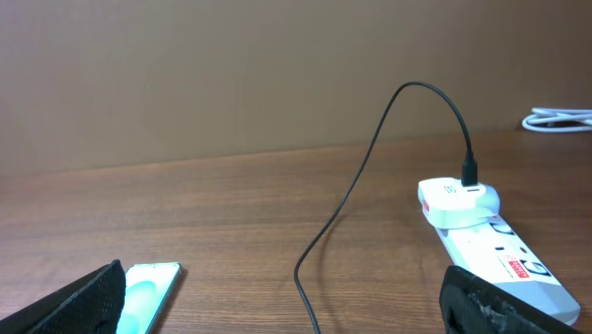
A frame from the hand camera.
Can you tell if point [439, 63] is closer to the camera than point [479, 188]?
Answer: no
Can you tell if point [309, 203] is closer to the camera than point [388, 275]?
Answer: no
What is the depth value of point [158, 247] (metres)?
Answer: It's roughly 0.423 metres from the lens.
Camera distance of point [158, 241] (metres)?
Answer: Estimated at 0.435 metres.
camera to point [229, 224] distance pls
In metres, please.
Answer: The camera is 0.446 metres from point [229, 224].
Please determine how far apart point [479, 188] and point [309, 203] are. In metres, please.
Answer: Around 0.211 metres, point to point.
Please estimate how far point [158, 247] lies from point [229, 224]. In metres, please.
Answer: Somewhere around 0.096 metres.
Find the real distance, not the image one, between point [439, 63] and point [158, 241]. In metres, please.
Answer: Close to 0.511 metres.
